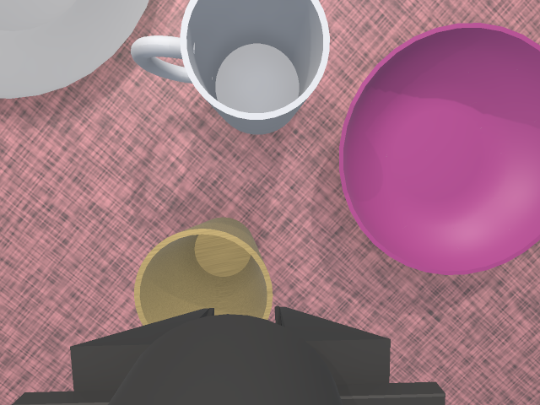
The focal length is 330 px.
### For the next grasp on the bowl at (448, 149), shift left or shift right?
Right

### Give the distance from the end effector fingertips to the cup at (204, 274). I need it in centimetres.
11.1 centimetres

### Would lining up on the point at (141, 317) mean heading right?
No

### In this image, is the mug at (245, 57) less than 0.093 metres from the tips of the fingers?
No

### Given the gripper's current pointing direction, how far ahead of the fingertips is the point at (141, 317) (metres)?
0.019 metres

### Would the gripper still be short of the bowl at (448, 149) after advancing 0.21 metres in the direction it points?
No

